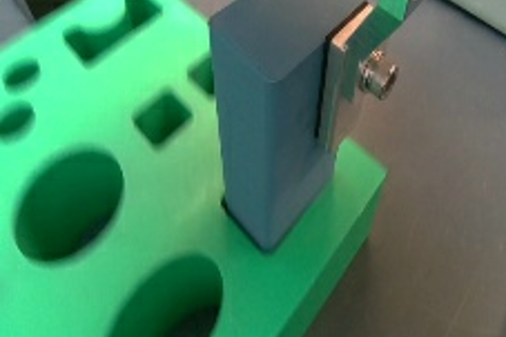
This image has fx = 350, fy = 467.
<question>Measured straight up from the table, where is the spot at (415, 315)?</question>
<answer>approx. 0.0 inches</answer>
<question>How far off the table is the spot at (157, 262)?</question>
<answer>approx. 1.9 inches</answer>
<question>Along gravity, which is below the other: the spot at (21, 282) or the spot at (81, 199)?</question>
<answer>the spot at (81, 199)</answer>
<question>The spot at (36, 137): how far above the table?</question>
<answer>approx. 2.0 inches</answer>
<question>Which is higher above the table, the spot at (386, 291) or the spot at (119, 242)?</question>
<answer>the spot at (119, 242)</answer>
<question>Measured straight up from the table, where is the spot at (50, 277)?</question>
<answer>approx. 2.0 inches</answer>
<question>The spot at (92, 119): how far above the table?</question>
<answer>approx. 1.9 inches</answer>
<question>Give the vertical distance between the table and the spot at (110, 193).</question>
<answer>approx. 0.7 inches</answer>
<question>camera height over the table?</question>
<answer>approx. 7.7 inches</answer>
